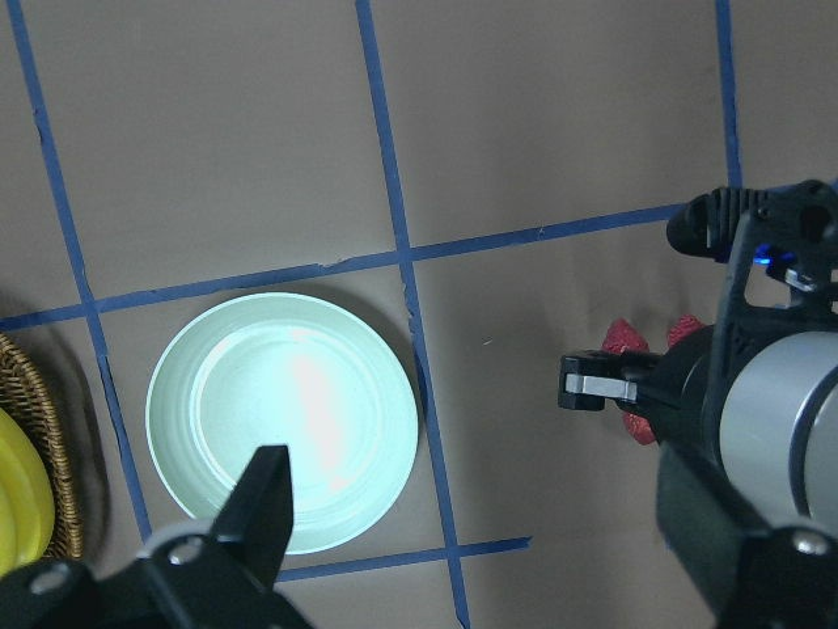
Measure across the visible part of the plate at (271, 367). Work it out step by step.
Real span ≈ 19.8 cm
Edge pixels: (155, 369), (412, 467)
Span in pixels = sqrt((412 - 155)^2 + (467 - 369)^2) = 275 px
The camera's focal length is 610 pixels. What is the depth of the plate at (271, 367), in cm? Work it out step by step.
Distance = focal length * real span / span in pixels = 610 * 19.8 / 275 = 43.9 cm
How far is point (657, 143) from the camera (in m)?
0.43
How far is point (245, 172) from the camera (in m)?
0.43
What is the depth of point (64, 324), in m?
0.46
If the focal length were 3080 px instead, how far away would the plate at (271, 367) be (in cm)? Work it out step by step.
Distance = focal length * real span / span in pixels = 3080 * 19.8 / 275 = 221.8 cm
